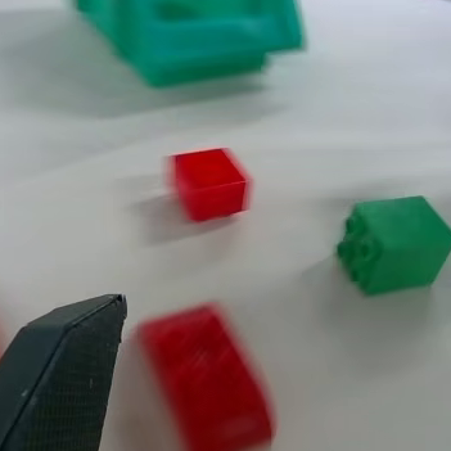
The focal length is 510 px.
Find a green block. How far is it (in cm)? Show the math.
Position in the image: (396, 243)
Edge pixels: (390, 199), (402, 288)
Span in pixels = sqrt((402 - 390)^2 + (288 - 199)^2) = 90 px
Actual span: about 4.2 cm
Depth = focal length * actual span / span in pixels = 510 * 4.2 / 90 = 23.8 cm
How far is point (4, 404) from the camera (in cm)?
6.2
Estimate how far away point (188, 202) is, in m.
0.25
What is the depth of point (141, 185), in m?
0.27
